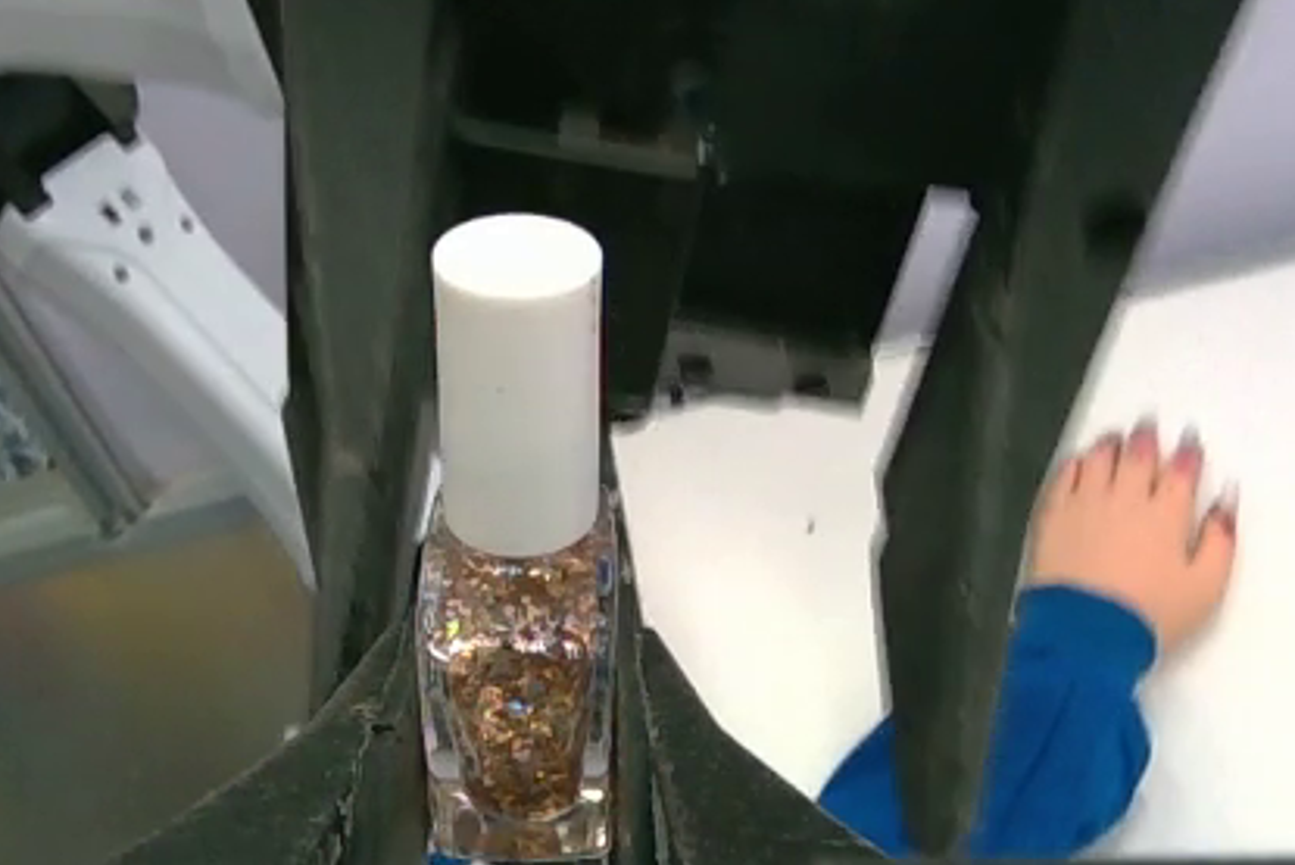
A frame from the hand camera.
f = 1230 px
What's the minimum gripper opening that fits around the white cap at x=516, y=376?

0.015 m

Give the true size of the white cap at x=516, y=376 along its longest axis.

0.033 m

Order the nails at x=1149, y=438 and the polish bottle at x=516, y=672 by distance to the camera: which is closest?

The polish bottle

Depth reading at the white cap at x=516, y=376?

0.107 m

